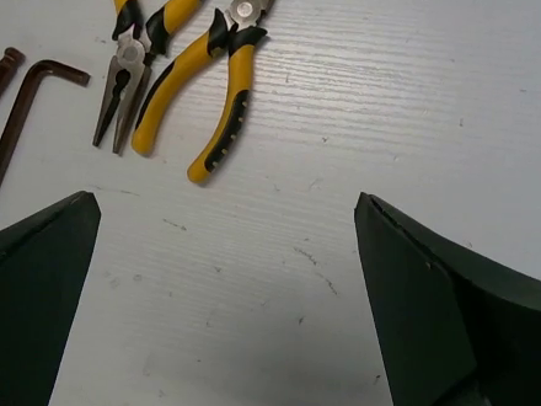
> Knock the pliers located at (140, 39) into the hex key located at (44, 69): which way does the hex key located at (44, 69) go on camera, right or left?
left
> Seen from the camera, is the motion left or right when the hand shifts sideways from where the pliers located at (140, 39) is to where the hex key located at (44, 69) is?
left
